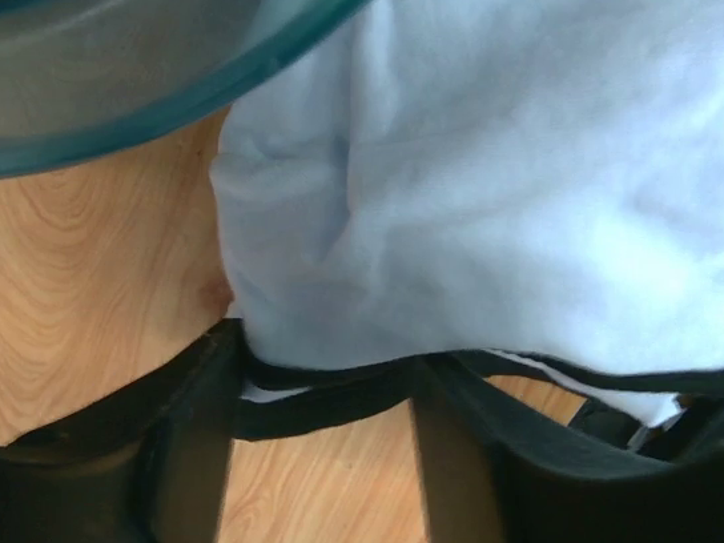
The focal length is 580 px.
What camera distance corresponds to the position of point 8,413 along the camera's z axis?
0.618 ft

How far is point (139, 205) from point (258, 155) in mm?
52

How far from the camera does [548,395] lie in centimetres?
17.7

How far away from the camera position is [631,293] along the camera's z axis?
10.0 centimetres

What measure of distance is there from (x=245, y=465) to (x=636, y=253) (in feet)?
0.49

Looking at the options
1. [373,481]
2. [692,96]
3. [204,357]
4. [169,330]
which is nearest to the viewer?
[692,96]

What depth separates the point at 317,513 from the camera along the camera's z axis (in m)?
0.21

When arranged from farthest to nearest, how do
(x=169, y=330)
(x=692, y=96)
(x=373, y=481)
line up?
(x=373, y=481) > (x=169, y=330) > (x=692, y=96)

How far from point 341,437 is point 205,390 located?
0.318 ft

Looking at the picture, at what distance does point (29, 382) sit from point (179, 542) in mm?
124

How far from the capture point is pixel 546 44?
0.09 m

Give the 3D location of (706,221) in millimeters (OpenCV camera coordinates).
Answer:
(55, -8, 94)

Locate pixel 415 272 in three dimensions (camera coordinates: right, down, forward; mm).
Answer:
(10, 0, 108)

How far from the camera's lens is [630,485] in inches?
1.78

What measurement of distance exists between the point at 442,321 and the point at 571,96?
47mm

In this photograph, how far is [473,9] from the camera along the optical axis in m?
0.10

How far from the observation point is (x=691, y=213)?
0.09m

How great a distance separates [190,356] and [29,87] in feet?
0.22

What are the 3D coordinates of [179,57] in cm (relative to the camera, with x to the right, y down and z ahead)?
(-1.8, -2.1, 5.6)

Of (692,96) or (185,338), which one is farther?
(185,338)

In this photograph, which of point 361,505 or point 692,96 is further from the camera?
point 361,505

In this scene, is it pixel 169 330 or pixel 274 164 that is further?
pixel 169 330

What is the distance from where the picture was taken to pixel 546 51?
9.3 cm
